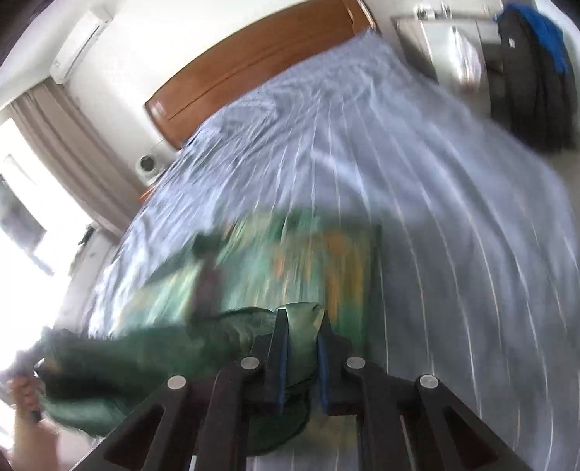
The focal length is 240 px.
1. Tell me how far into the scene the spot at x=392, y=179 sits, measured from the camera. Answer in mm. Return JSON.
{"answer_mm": 364}
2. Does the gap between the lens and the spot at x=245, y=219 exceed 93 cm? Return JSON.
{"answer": false}
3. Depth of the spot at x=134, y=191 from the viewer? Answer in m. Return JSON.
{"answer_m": 2.088}
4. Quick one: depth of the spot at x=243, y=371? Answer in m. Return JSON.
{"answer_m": 0.068}
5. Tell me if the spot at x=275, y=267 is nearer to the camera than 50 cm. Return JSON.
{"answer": true}
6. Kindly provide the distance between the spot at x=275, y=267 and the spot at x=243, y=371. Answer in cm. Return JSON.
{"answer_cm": 21.4}
